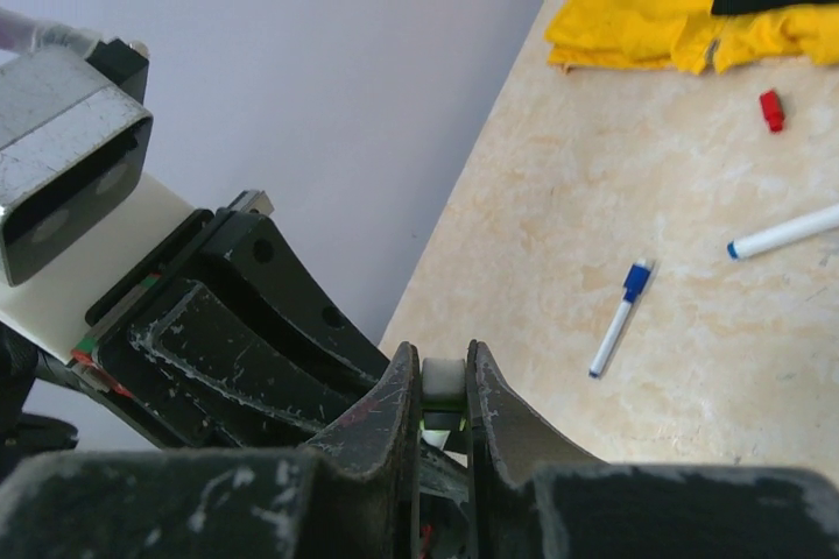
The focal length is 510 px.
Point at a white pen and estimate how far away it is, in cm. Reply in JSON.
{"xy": [639, 274], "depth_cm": 42.8}
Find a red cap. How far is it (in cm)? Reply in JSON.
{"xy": [773, 111], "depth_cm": 38.2}
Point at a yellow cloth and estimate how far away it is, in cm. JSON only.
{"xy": [612, 34], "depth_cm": 52.9}
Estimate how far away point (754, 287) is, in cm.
36.0
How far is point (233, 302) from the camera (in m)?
0.16
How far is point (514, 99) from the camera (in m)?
0.70
